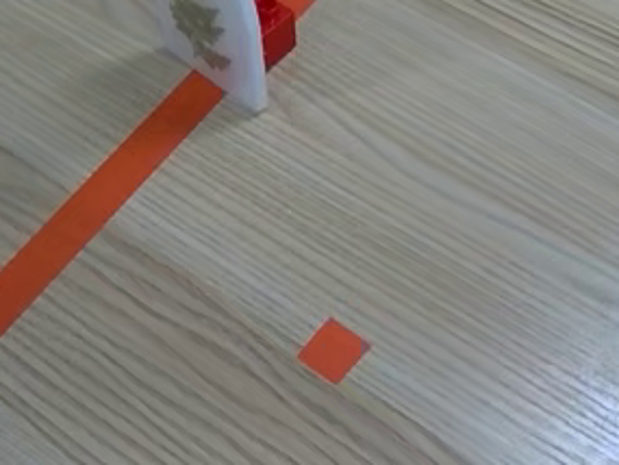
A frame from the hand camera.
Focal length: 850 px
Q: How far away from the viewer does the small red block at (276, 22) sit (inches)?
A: ~14.5 in
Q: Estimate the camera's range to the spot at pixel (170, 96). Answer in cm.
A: ~37.6 cm
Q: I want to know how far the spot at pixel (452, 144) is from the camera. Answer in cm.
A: ~35.4 cm
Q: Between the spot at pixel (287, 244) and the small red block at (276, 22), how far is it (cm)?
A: ~9.7 cm
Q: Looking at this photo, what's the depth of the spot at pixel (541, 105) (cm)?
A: ~36.0 cm
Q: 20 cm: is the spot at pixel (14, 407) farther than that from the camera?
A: Yes
